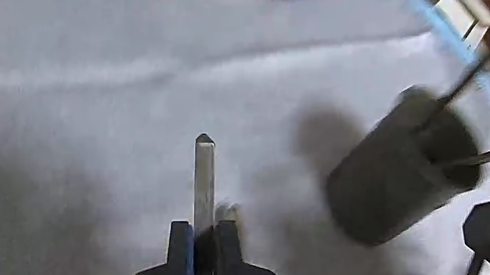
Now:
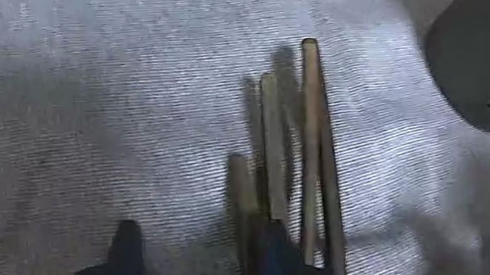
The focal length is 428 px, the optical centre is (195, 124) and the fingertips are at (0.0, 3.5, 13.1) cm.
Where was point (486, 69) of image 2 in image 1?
[368, 203]
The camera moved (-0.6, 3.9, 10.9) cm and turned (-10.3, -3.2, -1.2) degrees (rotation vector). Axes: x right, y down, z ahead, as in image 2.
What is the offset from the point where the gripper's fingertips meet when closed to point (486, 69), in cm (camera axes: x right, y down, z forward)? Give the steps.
Same point in image 1: (368, 203)
Lens distortion: too large to triangulate
Depth ≈ 16.8 cm
Right of the camera ≈ 13.8 cm
Down from the camera ≈ -2.6 cm
From the fingertips = (right, down, depth) − fingertips = (13.8, -2.6, 16.8) − (0.0, 3.5, 13.1) = (13.8, -6.1, 3.7) cm
Would closing now pinch that exact spot? no
